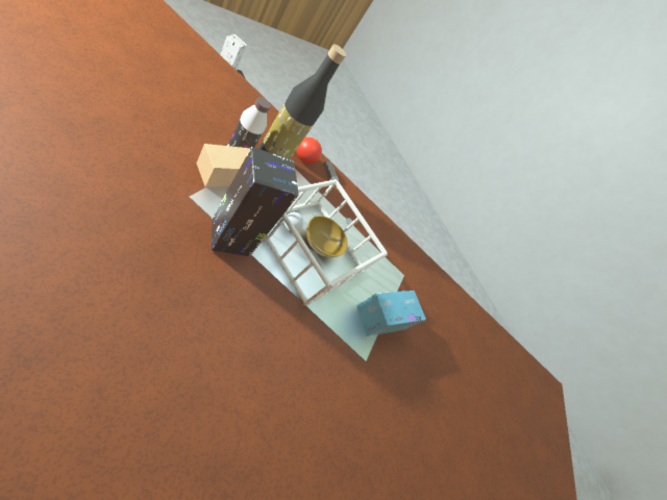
The bottle at (251, 125) and the box at (253, 202) differ in depth, and the closer of them is the box.
The bowl at (326, 236) appears at a camera distance of 782 mm.
Out of point (274, 101) and point (47, 68), the one further from the camera is point (274, 101).
Point (238, 149) sits 681 mm from the camera.
